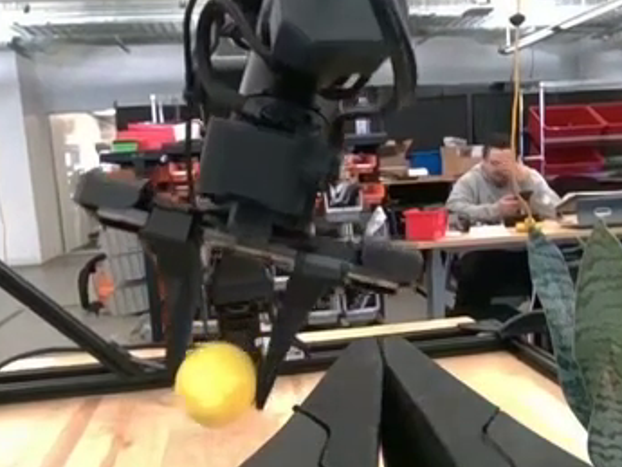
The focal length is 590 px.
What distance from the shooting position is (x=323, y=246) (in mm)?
315

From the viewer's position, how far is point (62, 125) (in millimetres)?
5474

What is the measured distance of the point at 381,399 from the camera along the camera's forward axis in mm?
78

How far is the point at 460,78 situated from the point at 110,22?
319.6 cm

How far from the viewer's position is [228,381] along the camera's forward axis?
0.292 metres

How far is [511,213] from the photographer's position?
3.228 m

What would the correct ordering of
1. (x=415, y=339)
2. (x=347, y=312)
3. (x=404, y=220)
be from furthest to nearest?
1. (x=404, y=220)
2. (x=347, y=312)
3. (x=415, y=339)

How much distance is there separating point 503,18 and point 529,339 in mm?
5264

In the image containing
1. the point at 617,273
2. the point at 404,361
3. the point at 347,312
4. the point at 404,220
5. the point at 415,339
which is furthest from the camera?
the point at 404,220

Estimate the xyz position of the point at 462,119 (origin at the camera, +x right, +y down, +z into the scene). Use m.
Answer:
(1.389, -1.034, 5.340)

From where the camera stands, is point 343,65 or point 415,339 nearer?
point 343,65

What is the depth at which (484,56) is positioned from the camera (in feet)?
17.982

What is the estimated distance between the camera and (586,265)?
26.2 cm

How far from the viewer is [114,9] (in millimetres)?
5137

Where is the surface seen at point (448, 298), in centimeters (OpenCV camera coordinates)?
(76.3, 36.4, 320.3)

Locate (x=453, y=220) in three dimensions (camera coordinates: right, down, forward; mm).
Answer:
(794, -67, 3227)

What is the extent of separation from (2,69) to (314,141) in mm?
5839

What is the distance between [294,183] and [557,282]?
0.197 metres

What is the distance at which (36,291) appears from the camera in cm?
73.4

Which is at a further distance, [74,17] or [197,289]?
[74,17]

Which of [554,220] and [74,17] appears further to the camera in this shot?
[74,17]

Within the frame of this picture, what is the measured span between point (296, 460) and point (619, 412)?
29.1 cm

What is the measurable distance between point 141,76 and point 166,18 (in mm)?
617
